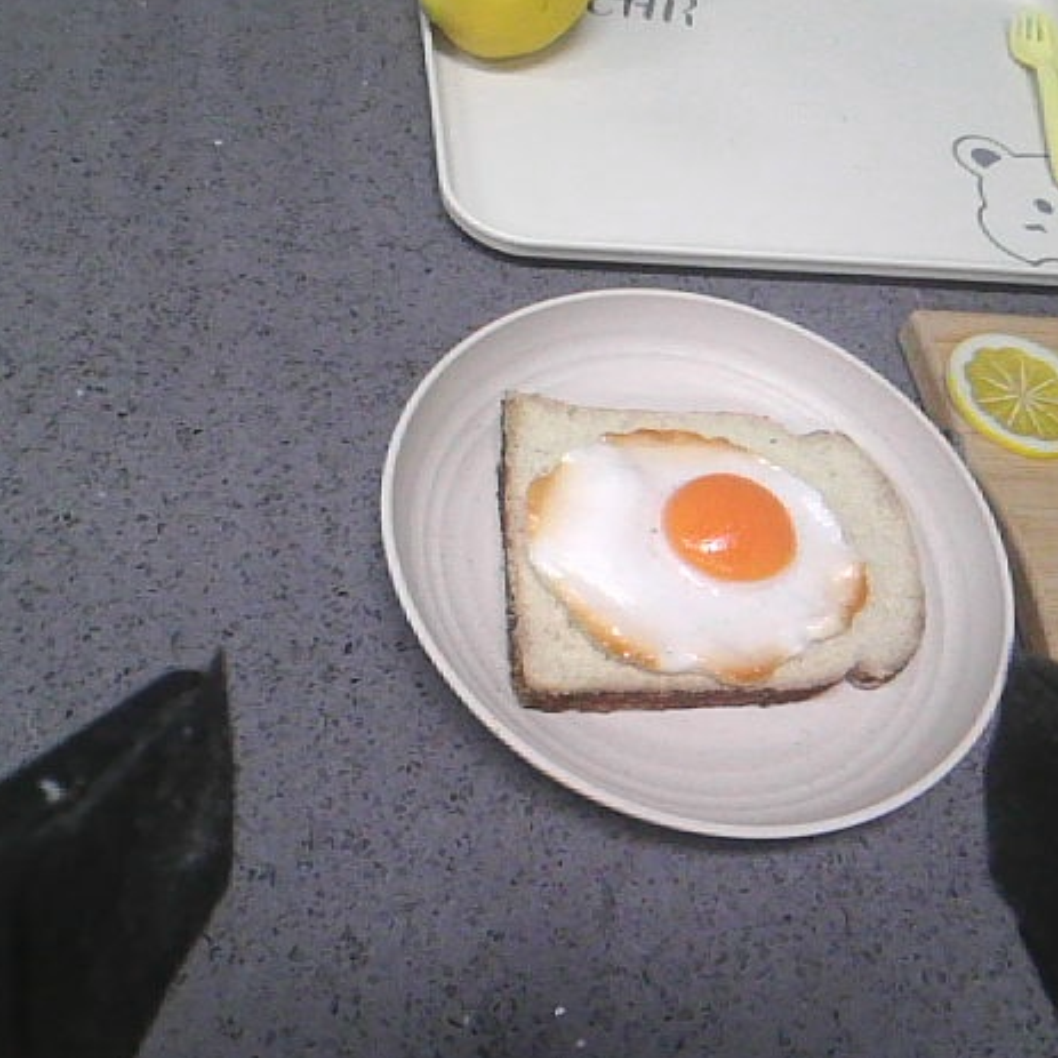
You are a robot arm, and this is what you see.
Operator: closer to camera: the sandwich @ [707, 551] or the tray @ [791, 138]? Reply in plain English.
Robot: The sandwich is in front.
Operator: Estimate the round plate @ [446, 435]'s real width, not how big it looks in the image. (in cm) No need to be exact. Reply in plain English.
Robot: roughly 20cm
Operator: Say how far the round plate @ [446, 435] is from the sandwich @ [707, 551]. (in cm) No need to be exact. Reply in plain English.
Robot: I'd say 9cm.
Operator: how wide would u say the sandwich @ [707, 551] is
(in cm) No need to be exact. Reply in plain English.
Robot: About 13cm.
